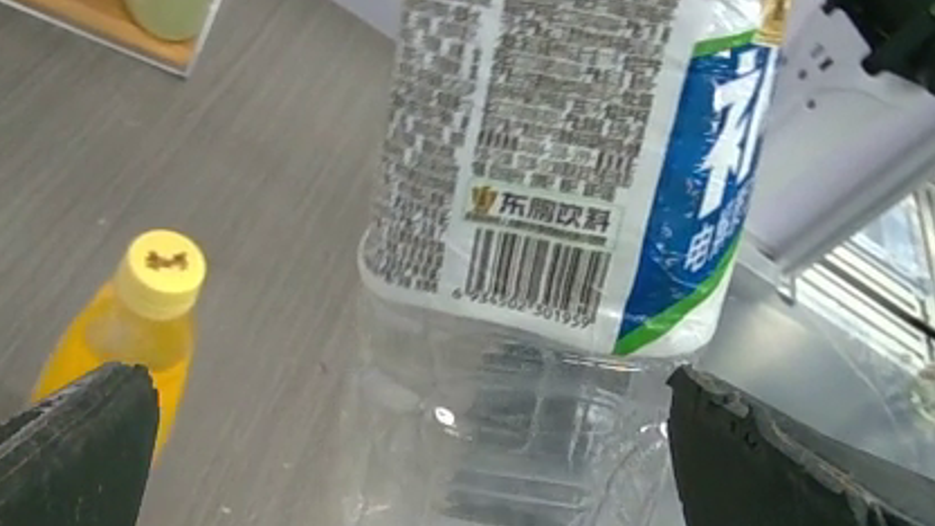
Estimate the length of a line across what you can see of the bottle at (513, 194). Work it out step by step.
Actual size ≈ 5.9 cm
Edges: (377, 175), (740, 228)
Size in pixels = sqrt((740 - 377)^2 + (228 - 175)^2) = 367 px
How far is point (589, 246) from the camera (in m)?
0.138
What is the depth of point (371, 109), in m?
0.791
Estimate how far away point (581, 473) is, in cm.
16.0
